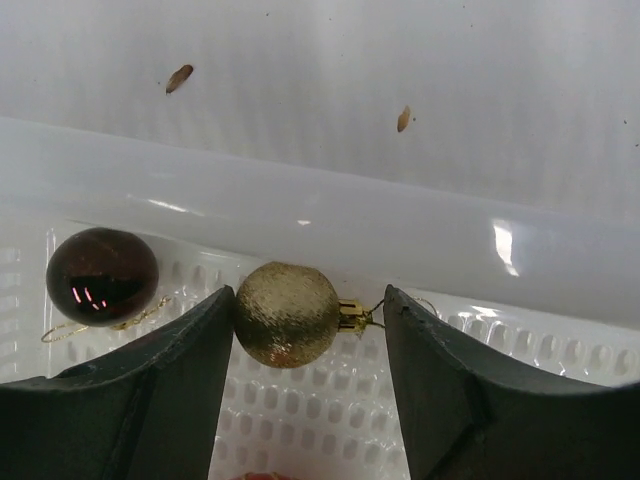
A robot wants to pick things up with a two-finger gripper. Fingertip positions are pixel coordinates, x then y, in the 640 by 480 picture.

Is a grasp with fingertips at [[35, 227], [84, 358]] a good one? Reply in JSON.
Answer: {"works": false, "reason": "misses"}

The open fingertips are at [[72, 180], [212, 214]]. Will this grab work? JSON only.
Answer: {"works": false, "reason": "slips"}

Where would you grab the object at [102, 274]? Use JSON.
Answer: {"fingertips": [[100, 200], [155, 336]]}

